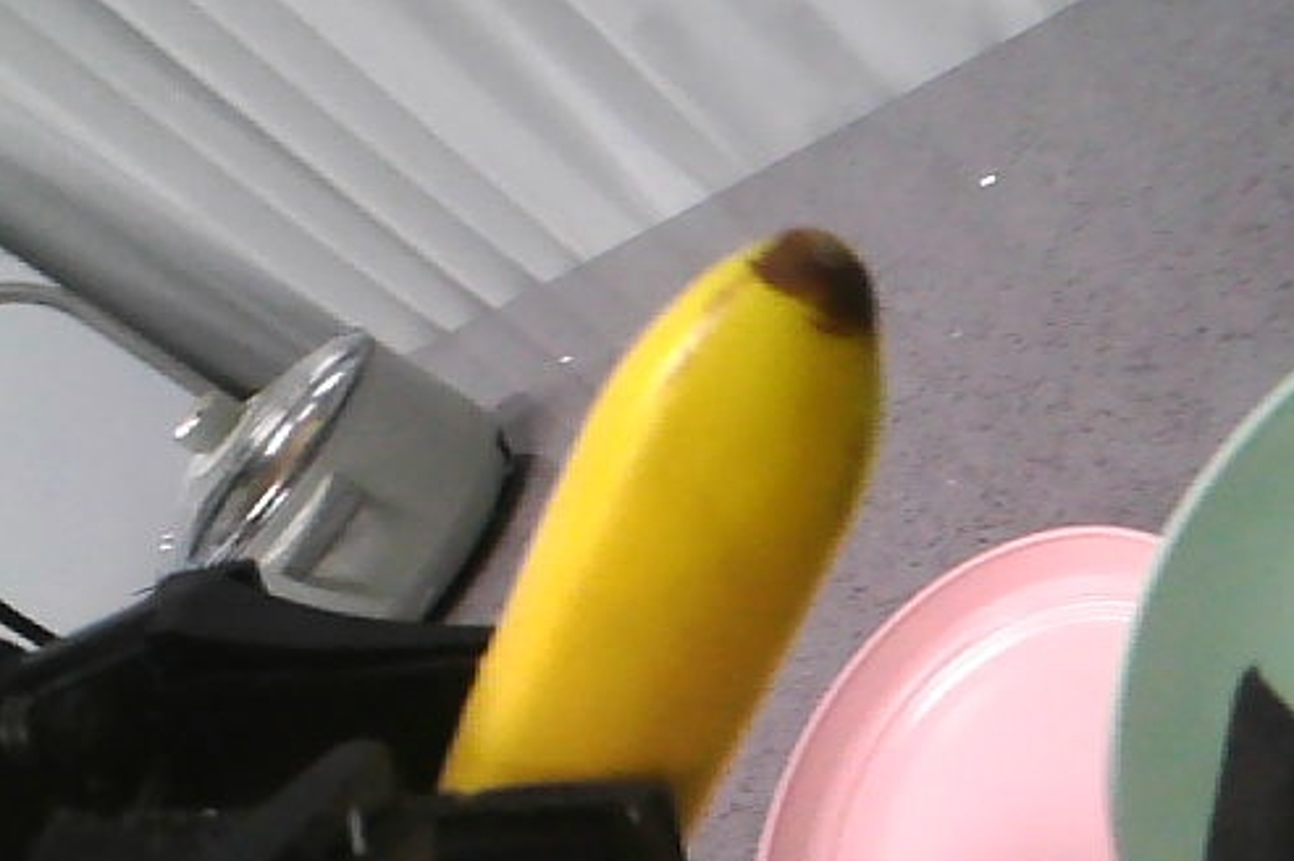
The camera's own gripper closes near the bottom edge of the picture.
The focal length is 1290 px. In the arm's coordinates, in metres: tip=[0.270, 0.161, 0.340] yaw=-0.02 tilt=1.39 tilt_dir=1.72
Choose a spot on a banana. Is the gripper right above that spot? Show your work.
Banana: at (704, 500)
Spot straight below the gripper: below the picture
Error right in the picture ≈ -0.008 m
Error up in the picture ≈ 0.048 m
Picture right, in the arm's axes = (cos(yaw), sin(yaw)) = (cos(-0.02), sin(-0.02)) = (1.000, -0.020)
Picture up, in the arm's axes = (-sin(yaw), cos(yaw)) = (0.020, 1.000)
Move = error right · picture right + error up · picture up = -0.008 · (1.000, -0.020) + 0.048 · (0.020, 1.000) = (-0.007, 0.048) m
Goal = tip + move = (0.270, 0.161) + (-0.007, 0.048) = (0.263, 0.209) m
Distance to move = √((-0.007)² + 0.048²) = 0.049 m
Lined up (within 0.02 m)? 0.049 ≥ 0.02, so no
